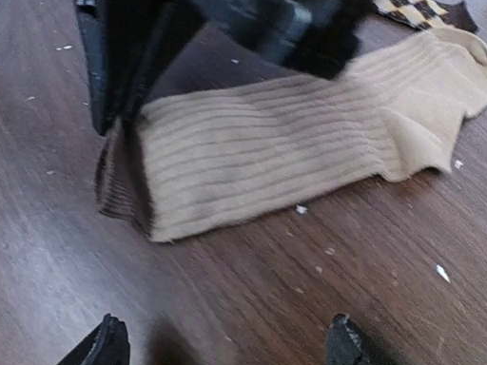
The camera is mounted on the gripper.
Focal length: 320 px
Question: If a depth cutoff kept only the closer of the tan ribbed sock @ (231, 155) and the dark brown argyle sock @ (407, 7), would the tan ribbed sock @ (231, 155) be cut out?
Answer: no

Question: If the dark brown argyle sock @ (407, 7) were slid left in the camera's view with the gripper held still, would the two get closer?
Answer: yes

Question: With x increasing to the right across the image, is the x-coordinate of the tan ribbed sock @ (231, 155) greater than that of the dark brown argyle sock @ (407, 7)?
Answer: no

